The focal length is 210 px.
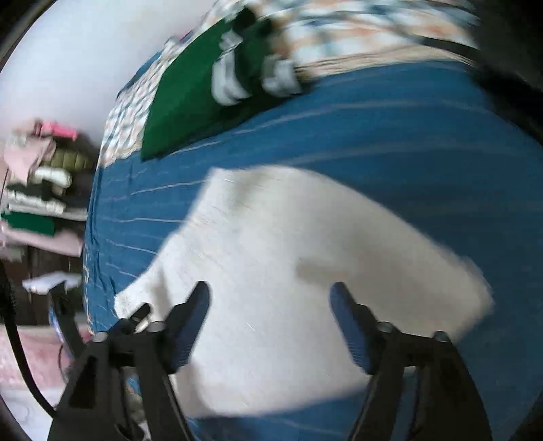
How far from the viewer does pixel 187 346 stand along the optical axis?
7.2 cm

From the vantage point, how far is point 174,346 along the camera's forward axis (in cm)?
6.3

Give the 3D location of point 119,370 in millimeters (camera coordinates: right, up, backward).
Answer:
(-57, -53, -51)

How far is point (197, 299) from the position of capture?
0.298ft

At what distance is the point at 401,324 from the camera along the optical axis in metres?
0.12

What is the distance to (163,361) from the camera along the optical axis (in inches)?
2.17

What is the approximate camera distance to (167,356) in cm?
5.9

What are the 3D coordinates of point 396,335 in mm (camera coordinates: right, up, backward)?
(48, -39, -61)

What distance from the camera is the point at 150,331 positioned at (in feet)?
0.21

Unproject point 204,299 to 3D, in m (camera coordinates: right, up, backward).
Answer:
(-0.032, -0.032, -0.096)

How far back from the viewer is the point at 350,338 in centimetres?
7.6

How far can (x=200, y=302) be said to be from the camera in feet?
0.30

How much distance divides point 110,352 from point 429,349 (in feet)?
0.39
